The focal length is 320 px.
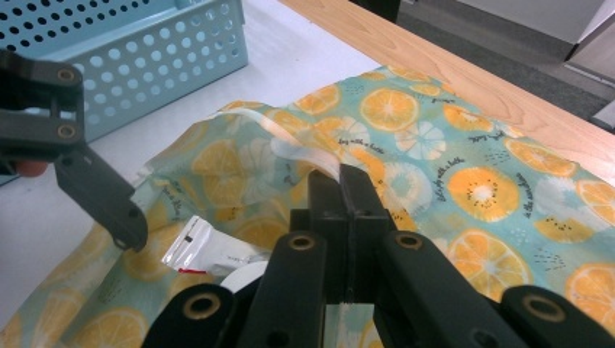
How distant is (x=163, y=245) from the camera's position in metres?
0.223

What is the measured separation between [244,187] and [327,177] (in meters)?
0.091

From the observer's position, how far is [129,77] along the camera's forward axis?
27.8 cm

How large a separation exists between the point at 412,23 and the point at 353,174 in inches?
65.99

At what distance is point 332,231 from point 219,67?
295 mm

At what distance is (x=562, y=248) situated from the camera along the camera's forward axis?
0.207 metres

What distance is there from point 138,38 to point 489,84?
34.5 cm

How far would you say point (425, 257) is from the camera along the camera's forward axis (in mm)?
67

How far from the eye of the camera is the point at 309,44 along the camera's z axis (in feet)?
1.219

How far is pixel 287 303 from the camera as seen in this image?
0.177 feet

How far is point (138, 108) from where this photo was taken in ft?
0.990

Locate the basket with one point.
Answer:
[145, 58]

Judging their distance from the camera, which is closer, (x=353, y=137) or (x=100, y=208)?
(x=100, y=208)

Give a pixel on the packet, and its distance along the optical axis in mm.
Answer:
(192, 242), 189 mm

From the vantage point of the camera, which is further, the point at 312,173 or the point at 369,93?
the point at 369,93

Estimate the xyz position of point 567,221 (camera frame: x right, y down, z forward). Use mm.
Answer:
(179, 33, 214)

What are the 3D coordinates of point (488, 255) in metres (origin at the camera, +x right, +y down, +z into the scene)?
(0.120, 0.055, 0.207)

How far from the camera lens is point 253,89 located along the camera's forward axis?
1.078ft

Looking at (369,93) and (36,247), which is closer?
(36,247)
